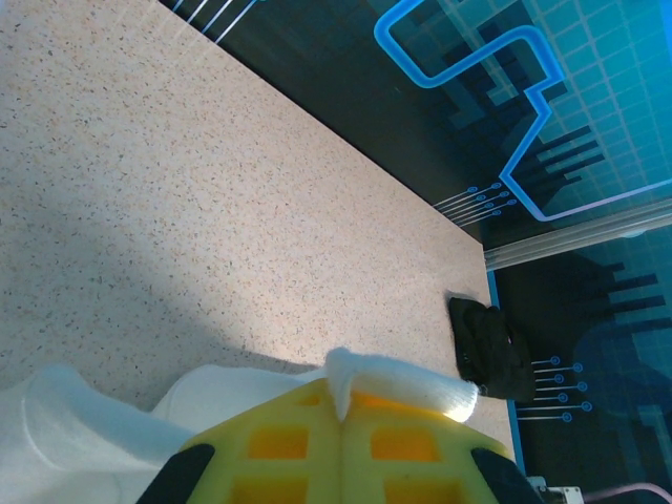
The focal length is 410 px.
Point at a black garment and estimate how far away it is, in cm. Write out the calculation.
Position in the image: (490, 351)
Edge pixels: (485, 307), (500, 398)
Span in the image = √((500 - 485)² + (398 - 307)²) = 92 px
True span ≈ 16.1 cm
Distance = focal length × true span / span in the image = 410 × 16.1 / 92 = 71.8 cm
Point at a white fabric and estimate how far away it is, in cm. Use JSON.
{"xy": [76, 445], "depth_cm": 21.6}
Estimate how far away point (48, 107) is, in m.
0.322
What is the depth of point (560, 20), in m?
0.466
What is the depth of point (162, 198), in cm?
37.4
